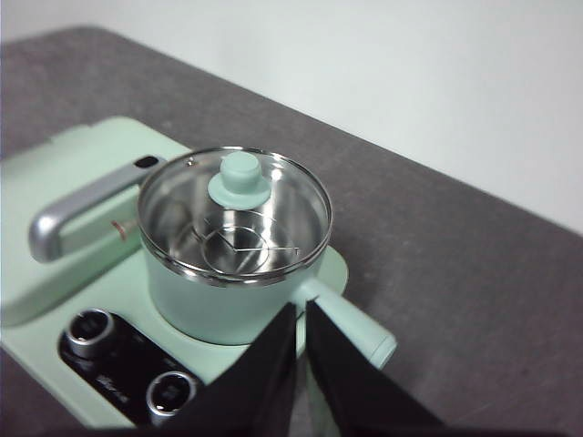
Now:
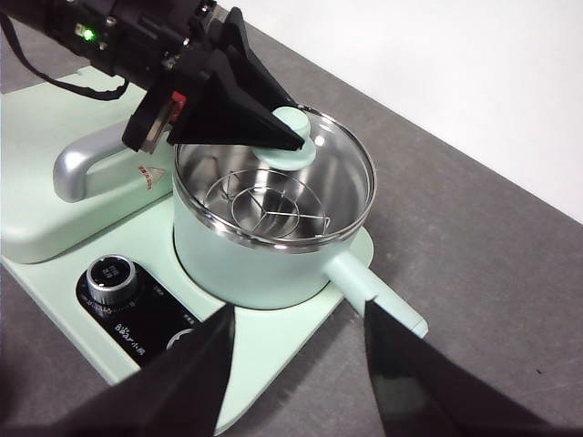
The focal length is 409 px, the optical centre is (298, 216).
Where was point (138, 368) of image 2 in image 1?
[122, 416]
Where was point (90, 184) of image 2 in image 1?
[64, 243]
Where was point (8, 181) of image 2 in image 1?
out of view
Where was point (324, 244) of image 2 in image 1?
[290, 273]
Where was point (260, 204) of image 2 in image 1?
[230, 243]
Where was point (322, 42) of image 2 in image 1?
[284, 80]
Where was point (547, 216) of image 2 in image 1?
[518, 218]
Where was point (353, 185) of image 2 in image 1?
[314, 214]
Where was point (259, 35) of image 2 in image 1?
[224, 84]
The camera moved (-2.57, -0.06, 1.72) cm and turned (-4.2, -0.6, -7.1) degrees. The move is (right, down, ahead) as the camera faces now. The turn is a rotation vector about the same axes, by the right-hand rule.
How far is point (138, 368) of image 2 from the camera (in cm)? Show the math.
In image 1: (122, 416)
Lens distortion: small
With the camera's turn undone = (122, 416) rotated by (4.2, 0.6, 7.1) degrees = (112, 357)
Disparity in x = 112 − 138 = -26 px
Pixels from centre = 112 − 298 = -186 px
Depth = (focal length × move right − pixels from centre × move ahead) / disparity = (409 × (-2.57) − (-186) × 1.72) / (-26) = (-1051.13 − (-319.92)) / (-26) = -731.21 / (-26) = 28.1 cm
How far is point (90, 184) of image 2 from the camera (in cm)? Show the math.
In image 1: (64, 243)
Lens distortion: small
With the camera's turn undone = (64, 243) rotated by (4.2, 0.6, 7.1) degrees = (70, 184)
Disparity in x = 70 − 90 = -20 px
Pixels from centre = 70 − 298 = -228 px
Depth = (focal length × move right − pixels from centre × move ahead) / disparity = (409 × (-2.57) − (-228) × 1.72) / (-20) = (-1051.13 − (-392.16)) / (-20) = -658.97 / (-20) = 32.9 cm
